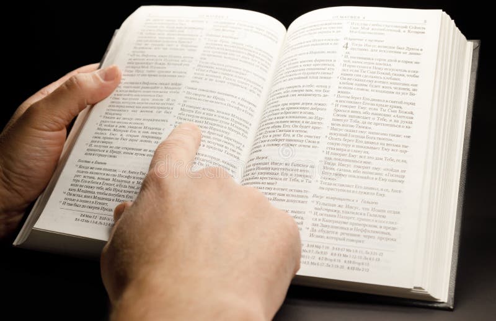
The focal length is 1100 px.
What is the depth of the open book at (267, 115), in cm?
62.3
